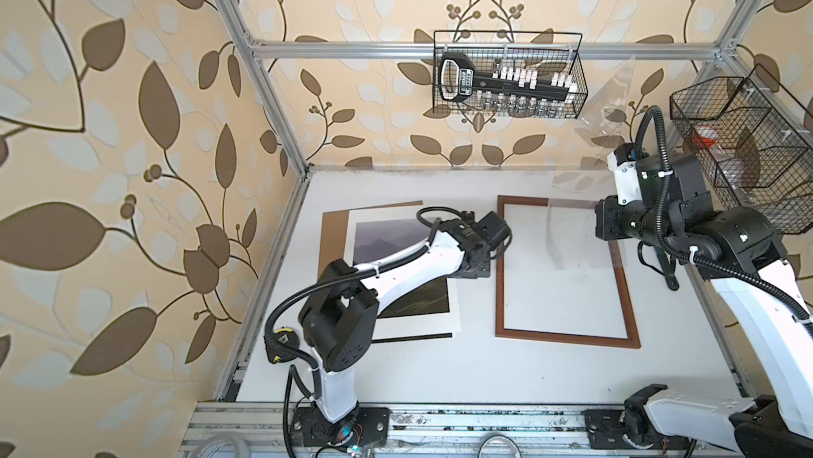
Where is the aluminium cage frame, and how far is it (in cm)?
(715, 54), 92.9 cm
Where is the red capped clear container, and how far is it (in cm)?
(705, 134), 89.4 cm
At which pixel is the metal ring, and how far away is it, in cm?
(516, 442), 74.8 cm
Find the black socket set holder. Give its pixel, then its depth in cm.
(458, 79), 86.4 cm
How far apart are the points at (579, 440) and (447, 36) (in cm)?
95.5
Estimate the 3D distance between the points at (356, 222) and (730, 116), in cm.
100.4
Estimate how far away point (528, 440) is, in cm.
74.5
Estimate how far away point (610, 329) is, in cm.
88.9
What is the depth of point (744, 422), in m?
0.453
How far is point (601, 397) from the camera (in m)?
0.808
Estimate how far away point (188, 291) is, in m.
0.758
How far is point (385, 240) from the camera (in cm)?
104.8
